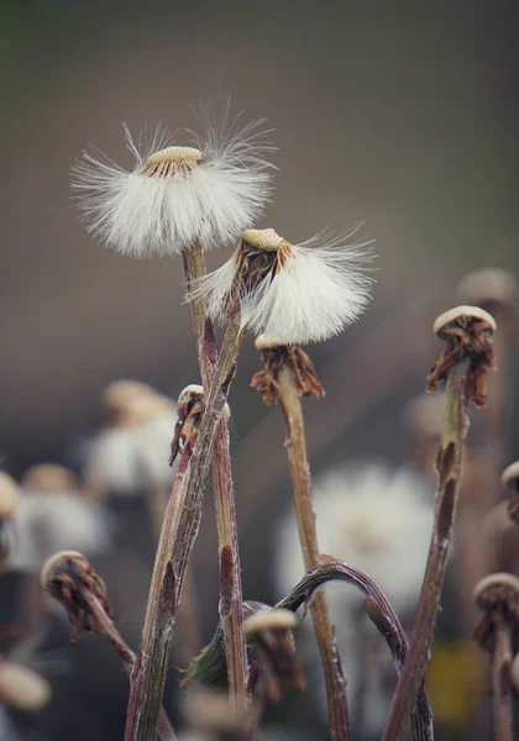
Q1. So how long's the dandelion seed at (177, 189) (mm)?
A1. 33mm.

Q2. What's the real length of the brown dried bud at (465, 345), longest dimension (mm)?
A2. 15mm.

